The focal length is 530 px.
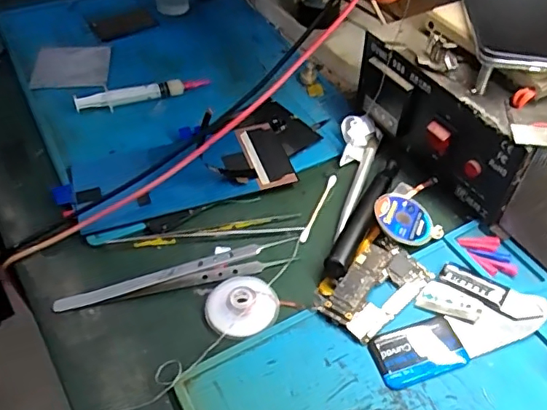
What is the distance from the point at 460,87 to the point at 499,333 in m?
0.168

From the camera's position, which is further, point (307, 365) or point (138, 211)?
point (138, 211)

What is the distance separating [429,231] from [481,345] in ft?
0.302

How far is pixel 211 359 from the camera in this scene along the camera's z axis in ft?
1.038

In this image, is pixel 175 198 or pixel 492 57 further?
pixel 175 198

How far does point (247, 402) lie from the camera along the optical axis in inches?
11.80

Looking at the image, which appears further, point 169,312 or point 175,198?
point 175,198

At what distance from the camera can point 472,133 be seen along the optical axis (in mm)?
354

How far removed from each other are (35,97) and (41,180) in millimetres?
108

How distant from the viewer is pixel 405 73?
1.280ft

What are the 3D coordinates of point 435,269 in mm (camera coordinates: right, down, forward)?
(112, 44, 358)

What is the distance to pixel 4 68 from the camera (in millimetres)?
522

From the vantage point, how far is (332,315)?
0.332 m

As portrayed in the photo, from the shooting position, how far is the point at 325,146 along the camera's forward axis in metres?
0.446

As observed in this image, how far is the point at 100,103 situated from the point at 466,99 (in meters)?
0.303

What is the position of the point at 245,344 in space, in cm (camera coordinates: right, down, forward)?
(-1.6, 8.4, 32.5)

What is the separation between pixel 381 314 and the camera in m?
0.333

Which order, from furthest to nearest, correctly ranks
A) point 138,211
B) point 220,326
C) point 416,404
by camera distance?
point 138,211 → point 220,326 → point 416,404

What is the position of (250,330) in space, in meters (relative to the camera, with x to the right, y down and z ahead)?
(-0.014, 0.078, 0.331)

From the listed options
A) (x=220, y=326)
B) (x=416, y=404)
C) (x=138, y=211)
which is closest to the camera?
(x=416, y=404)

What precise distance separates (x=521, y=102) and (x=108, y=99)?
0.333 meters

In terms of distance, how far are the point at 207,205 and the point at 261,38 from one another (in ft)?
0.864

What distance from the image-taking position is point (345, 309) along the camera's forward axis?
1.090 feet
